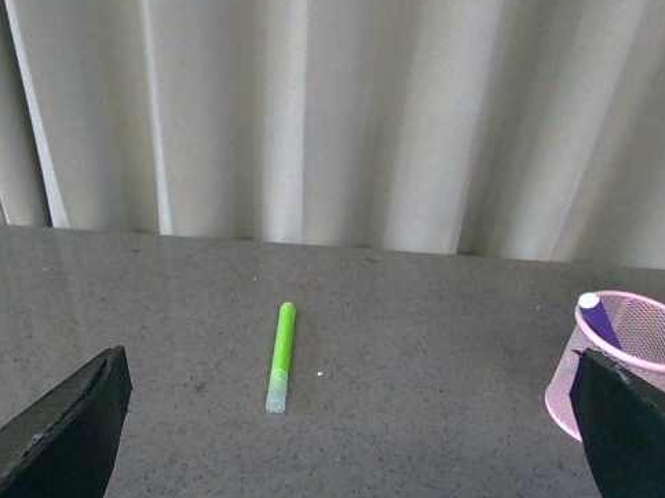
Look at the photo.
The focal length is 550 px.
How long would a straight line from the spot at <336, 98> to the spot at <17, 105> be? Give it in cm. No need to be exact. Digits only.
Answer: 36
camera to the spot at <17, 105> distance pls
Give it in cm. No need to be exact. Digits only.
Answer: 60
Which is nearer in depth, the spot at <273, 128> or the spot at <405, 352>?
Answer: spot at <405, 352>
How far back from the lens is the spot at <53, 413>? Give it in cm. No need to be exact. Digits only.
Answer: 8
Depth estimate for the spot at <336, 98>, please. Give it in cm. No need to be exact. Digits only.
Answer: 59
How far away does the spot at <654, 314> sit from the point where this was shot? Give it in cm. No need to be exact. Digits only.
Answer: 46
What depth would a depth sensor at the camera report for the spot at <340, 112>? Give it in cm. No need to be exact. Digits only.
Answer: 60
